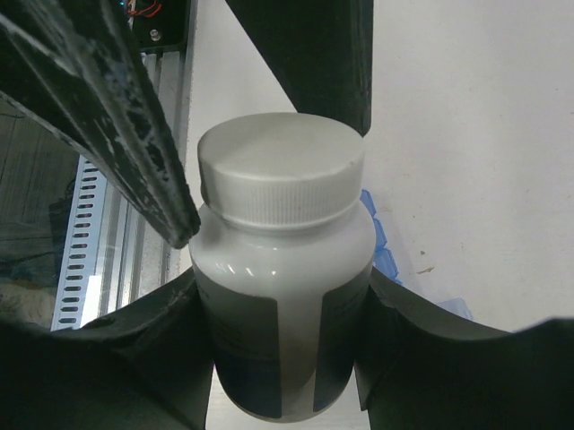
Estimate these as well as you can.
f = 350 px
A grasp on the small white cap requires a jaw opening of about thirty-seven millimetres.
As the crow flies, the small white cap near <278, 170> to the white bottle near <282, 248> is eighteen millimetres.
